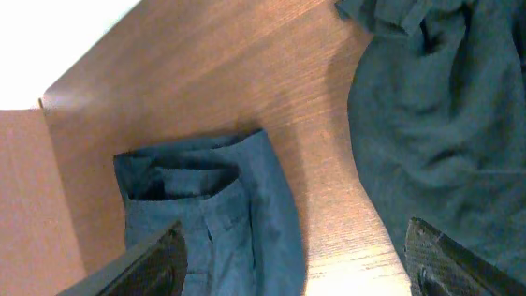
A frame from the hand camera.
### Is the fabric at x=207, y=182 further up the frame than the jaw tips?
yes

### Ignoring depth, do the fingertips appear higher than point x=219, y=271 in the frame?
yes

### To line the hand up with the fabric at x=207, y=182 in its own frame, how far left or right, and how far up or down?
104 mm to the left, then 136 mm down

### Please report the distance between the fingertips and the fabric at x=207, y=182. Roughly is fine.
274 mm

